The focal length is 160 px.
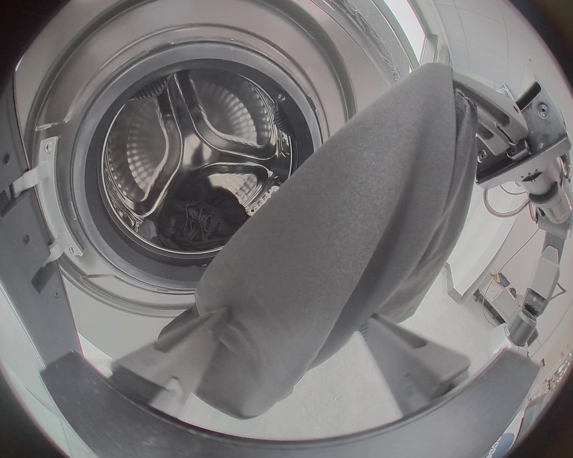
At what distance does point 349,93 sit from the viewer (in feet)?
0.540

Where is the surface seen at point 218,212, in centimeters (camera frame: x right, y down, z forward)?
(-17.1, -4.1, 37.1)

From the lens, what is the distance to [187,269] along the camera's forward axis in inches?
9.17

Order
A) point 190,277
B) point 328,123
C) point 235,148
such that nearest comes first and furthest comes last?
point 328,123, point 190,277, point 235,148

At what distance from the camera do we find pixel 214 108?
30.9 centimetres

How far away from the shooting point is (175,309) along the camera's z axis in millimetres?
214

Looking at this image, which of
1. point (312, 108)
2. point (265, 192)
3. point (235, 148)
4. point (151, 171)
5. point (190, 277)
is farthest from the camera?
point (265, 192)

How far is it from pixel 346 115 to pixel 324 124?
44 millimetres

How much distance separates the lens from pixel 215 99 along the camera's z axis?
0.978 feet

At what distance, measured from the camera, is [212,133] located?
0.336m

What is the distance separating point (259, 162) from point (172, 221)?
30.9cm

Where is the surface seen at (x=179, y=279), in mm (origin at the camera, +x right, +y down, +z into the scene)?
(-164, 78, 205)

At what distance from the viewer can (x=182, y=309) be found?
22.4 cm

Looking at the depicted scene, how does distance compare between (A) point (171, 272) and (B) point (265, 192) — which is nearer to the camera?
(A) point (171, 272)

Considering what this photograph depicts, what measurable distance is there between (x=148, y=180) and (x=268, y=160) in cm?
35.5

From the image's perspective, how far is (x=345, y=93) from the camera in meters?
0.163

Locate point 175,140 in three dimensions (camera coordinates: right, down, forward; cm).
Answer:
(-26.6, -21.4, 29.6)

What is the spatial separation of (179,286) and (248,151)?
398mm

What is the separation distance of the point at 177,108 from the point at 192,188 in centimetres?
20.6

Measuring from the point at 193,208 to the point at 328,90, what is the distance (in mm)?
348

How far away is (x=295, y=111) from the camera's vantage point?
161mm

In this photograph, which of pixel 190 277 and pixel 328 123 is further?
pixel 190 277

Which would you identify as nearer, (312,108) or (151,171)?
(312,108)
